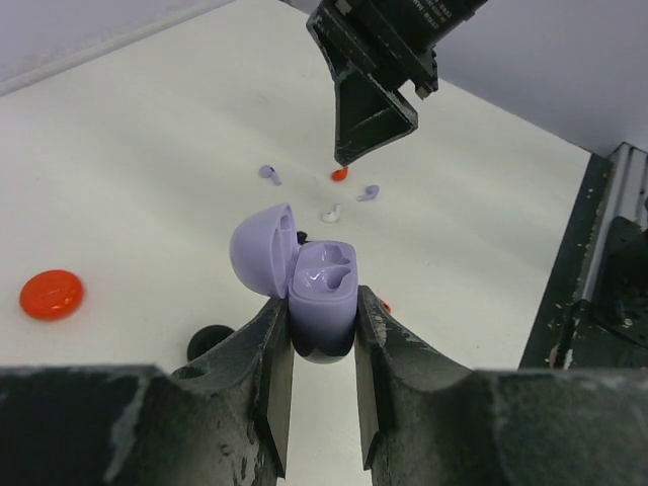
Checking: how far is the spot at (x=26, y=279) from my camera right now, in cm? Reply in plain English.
From the viewpoint of this photo, the spot at (x=26, y=279) is 36.9 cm away.

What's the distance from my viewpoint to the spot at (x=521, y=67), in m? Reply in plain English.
The camera is separated from the spot at (x=521, y=67) by 0.688 m.

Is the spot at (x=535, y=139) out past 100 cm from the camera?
No.

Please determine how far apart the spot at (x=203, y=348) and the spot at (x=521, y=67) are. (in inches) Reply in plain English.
The straight-line distance between the spot at (x=203, y=348) and the spot at (x=521, y=67) is 27.3 in.

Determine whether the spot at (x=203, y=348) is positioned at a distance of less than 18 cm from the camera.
No.

